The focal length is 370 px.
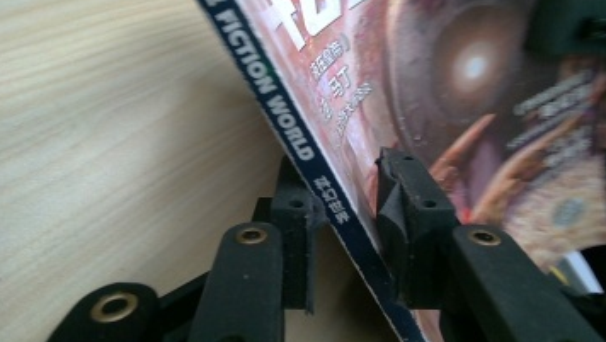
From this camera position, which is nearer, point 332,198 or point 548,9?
point 332,198

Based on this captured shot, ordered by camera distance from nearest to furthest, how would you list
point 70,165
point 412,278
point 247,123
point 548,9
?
point 412,278 < point 548,9 < point 70,165 < point 247,123

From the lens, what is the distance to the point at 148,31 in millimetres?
239

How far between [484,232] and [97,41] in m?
0.230

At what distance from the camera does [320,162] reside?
8.1 centimetres

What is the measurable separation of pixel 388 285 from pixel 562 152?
0.143 meters

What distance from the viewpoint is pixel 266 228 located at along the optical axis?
75mm

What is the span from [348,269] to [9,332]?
0.473 feet

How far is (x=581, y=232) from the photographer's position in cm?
19.4

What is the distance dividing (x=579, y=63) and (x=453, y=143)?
65 mm

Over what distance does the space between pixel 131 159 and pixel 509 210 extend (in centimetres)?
19.4

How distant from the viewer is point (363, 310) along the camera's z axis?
0.193 m

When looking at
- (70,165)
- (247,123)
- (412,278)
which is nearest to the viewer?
(412,278)

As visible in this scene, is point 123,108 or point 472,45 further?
point 123,108

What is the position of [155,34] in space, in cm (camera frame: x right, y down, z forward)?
(-9.5, -8.8, 24.0)

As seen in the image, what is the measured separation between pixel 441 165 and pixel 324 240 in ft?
0.246

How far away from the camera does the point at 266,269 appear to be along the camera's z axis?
6.3 centimetres

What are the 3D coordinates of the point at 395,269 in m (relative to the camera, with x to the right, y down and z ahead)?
(0.022, 0.023, 0.087)

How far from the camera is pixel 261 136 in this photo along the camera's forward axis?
0.757 feet

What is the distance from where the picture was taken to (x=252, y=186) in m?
0.209

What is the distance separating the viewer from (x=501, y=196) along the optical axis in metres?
0.184

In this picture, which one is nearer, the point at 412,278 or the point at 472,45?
the point at 412,278

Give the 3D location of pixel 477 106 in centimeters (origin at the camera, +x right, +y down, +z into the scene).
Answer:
(8.1, -3.0, 16.8)
